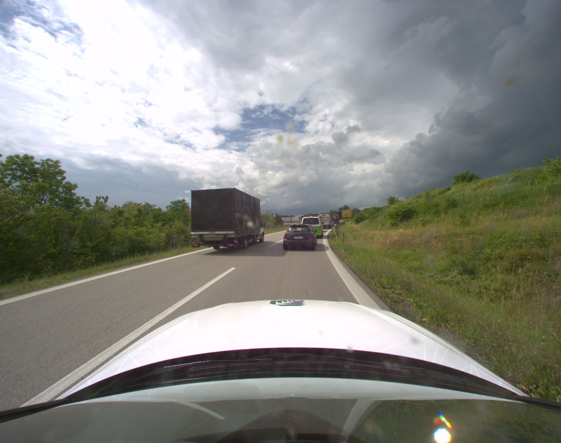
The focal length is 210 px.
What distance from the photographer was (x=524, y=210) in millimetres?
11259

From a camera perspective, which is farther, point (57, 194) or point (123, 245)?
point (57, 194)

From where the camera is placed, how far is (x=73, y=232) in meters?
13.5

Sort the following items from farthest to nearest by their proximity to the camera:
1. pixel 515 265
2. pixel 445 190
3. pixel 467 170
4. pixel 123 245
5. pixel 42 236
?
pixel 467 170
pixel 445 190
pixel 123 245
pixel 42 236
pixel 515 265

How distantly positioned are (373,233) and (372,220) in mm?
22321

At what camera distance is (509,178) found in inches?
814

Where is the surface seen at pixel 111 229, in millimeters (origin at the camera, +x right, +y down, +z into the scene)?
(-12202, 668, 14839)

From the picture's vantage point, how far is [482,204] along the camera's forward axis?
1455 cm

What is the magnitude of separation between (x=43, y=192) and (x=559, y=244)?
24047 mm

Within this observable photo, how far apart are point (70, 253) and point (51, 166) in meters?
7.61

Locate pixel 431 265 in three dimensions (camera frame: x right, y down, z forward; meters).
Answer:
(4.99, 1.52, 7.10)

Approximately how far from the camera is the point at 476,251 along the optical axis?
6.86 metres

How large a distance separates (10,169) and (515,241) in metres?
25.6

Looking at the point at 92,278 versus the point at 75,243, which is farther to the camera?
the point at 75,243

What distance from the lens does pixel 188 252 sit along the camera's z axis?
11298mm

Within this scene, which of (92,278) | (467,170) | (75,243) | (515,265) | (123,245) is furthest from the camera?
(467,170)

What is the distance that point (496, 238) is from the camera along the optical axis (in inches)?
264

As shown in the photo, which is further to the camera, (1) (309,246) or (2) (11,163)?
(2) (11,163)

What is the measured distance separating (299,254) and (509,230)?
23.9 feet

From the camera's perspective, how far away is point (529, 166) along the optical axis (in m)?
20.9

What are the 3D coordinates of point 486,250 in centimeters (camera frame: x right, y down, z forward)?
(617, 91, 642)

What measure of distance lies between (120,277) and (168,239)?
1468 cm

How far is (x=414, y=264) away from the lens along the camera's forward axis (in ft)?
25.3
